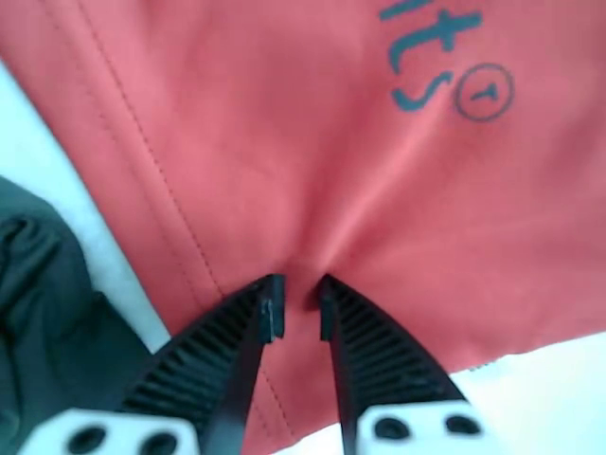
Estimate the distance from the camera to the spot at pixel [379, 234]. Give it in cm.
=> Around 11.2 cm.
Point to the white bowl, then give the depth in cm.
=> No white bowl in view, so I can't say.
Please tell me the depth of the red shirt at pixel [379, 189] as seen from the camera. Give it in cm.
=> Around 10.5 cm.
